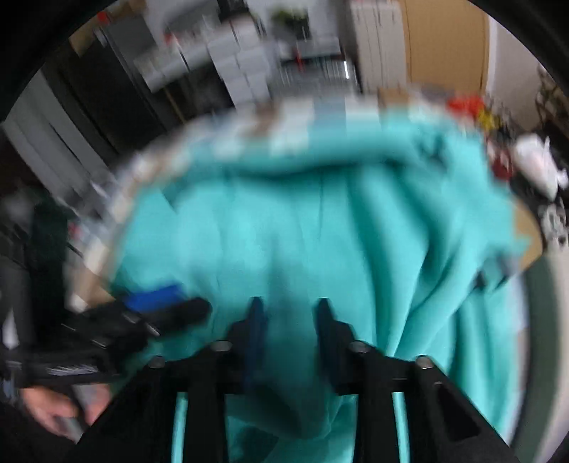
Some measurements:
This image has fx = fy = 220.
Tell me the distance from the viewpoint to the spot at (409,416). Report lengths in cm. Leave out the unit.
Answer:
4.9
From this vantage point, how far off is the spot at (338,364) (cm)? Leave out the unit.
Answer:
6.9
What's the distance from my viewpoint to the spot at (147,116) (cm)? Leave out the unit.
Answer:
117.6
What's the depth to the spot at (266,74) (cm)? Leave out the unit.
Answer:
94.8
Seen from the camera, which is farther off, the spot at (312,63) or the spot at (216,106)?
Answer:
spot at (216,106)
